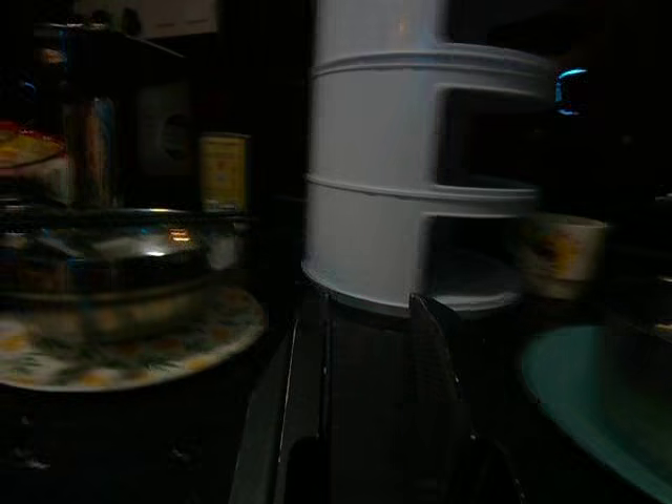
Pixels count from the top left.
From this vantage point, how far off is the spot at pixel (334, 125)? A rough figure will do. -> about 390 mm
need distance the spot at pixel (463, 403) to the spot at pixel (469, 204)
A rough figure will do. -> about 329 mm
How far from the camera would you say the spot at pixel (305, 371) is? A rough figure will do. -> about 77 mm
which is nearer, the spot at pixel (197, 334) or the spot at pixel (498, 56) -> the spot at pixel (197, 334)
